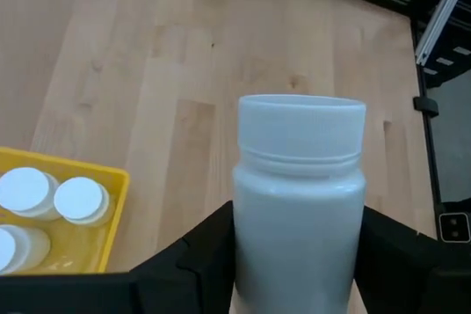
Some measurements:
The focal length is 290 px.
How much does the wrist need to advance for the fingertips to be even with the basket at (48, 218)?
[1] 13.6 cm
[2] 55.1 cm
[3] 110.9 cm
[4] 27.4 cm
[1]
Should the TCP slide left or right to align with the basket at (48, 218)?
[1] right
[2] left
[2]
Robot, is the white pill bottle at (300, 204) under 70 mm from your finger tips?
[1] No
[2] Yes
[2]
